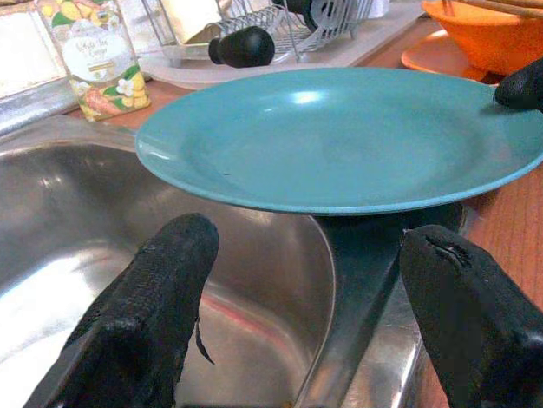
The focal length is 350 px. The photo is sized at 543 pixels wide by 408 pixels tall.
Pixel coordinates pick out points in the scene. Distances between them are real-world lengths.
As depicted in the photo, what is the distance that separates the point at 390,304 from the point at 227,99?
0.682 feet

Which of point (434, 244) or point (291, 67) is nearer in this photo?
point (434, 244)

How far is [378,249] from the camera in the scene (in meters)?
0.163

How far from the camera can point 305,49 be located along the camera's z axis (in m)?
0.428

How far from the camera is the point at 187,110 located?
0.837 feet

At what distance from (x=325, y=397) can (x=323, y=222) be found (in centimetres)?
8.8

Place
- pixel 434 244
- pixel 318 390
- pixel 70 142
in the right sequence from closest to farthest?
pixel 434 244
pixel 318 390
pixel 70 142

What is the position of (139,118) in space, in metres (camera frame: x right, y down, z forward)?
(-0.144, -0.093, 0.383)

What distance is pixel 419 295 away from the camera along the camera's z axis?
0.294 feet

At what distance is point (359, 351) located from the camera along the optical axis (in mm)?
124

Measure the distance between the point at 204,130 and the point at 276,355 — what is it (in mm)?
187

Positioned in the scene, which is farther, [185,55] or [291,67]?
[185,55]

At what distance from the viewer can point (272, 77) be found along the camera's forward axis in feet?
1.002

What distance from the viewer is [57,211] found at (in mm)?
367

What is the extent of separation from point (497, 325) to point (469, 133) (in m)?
0.186

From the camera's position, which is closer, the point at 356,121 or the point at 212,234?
the point at 212,234

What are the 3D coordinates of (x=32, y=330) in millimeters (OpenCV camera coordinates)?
(-234, 124, 342)

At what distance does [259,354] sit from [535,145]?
0.792 feet

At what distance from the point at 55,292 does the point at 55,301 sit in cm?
1.3

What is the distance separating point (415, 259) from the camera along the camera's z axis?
0.091m

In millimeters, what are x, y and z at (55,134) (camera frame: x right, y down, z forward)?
(-219, -70, 355)

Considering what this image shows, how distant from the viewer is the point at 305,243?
0.630ft

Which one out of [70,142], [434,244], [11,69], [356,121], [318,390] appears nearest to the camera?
[434,244]
